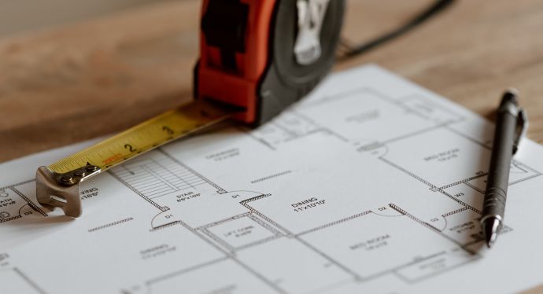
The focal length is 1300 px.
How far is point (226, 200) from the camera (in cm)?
69.9
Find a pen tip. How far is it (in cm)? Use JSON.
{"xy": [490, 230], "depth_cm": 66.0}
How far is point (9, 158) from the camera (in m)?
0.74
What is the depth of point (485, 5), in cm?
97.7
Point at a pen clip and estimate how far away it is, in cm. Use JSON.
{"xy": [520, 128], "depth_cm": 78.1}
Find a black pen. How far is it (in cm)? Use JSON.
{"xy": [501, 163], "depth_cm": 71.9}
